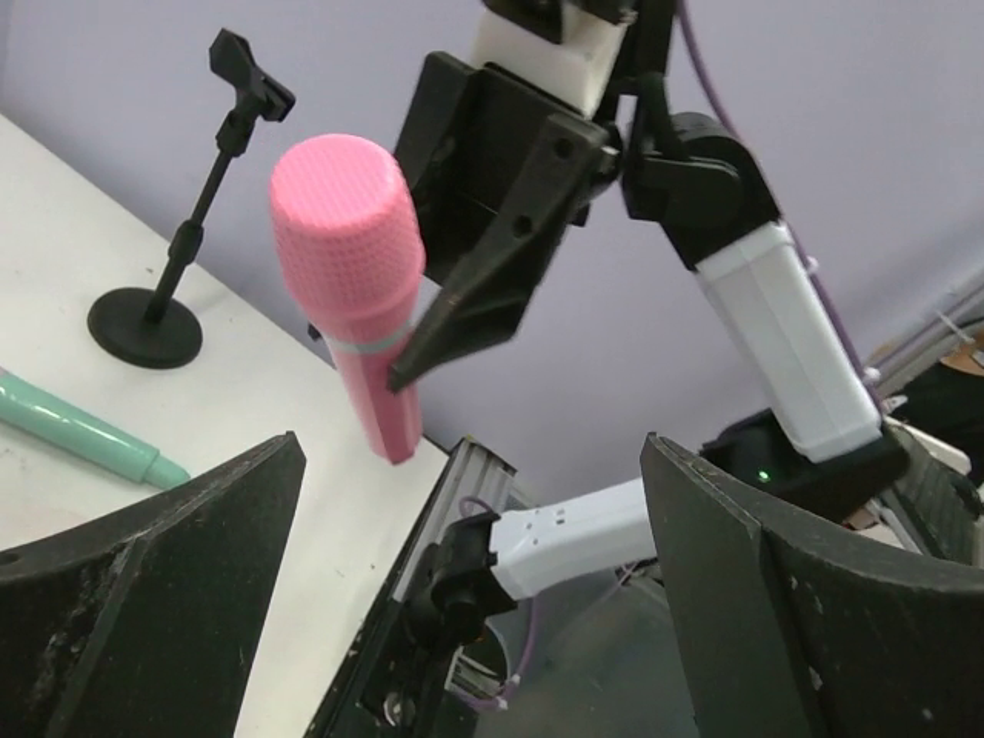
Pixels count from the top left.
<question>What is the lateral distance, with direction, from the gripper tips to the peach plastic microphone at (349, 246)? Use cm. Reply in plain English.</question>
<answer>I need to move sideways to line up with the peach plastic microphone, and the move is 3.4 centimeters left.</answer>
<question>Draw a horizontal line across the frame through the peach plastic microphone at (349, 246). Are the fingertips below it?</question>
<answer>Yes.</answer>
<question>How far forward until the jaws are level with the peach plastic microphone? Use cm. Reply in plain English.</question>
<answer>The fingertips would come level with the peach plastic microphone after a forward move of 5.2 centimeters.</answer>
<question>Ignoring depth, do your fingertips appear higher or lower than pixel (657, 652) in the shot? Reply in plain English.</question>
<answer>In the shot, the fingertips appear higher than pixel (657, 652).</answer>
